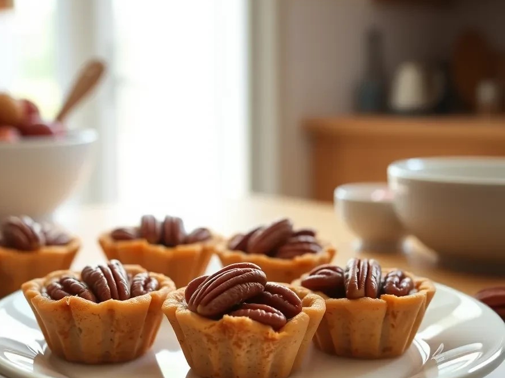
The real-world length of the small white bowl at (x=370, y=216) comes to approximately 0.09 metres.
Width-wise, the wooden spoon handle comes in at 0.02 metres.
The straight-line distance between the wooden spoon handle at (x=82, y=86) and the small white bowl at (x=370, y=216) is 0.43 metres.
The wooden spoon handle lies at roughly 1.49 metres from the camera.
